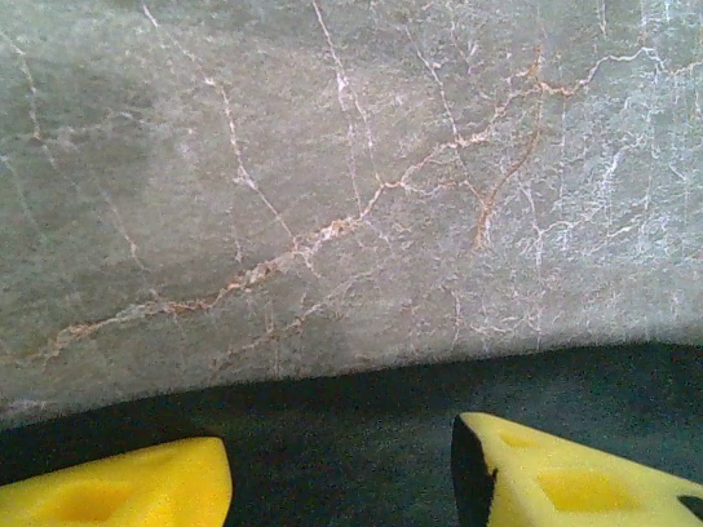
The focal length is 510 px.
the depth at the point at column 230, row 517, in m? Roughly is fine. around 0.10 m
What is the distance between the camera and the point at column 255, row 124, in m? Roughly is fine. around 0.08 m
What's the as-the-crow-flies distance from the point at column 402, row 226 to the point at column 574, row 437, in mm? around 88 mm
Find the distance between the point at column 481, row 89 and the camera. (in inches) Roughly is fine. around 4 in
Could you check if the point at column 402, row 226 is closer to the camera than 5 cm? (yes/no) no
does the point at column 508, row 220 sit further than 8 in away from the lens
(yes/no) no
